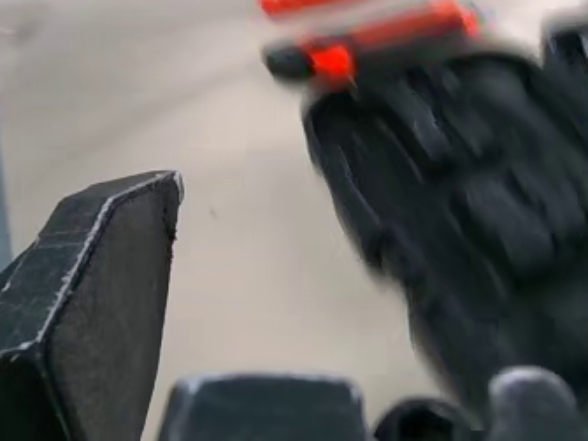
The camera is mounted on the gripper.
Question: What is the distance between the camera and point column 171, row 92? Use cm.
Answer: approx. 38.9 centimetres

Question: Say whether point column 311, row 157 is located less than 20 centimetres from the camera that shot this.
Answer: no

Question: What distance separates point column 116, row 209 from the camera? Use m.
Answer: approx. 0.080 metres

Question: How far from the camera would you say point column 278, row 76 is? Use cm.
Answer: approx. 39.1 centimetres

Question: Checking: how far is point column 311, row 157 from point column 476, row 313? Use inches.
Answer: approx. 4.4 inches

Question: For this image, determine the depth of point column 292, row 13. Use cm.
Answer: approx. 44.1 centimetres

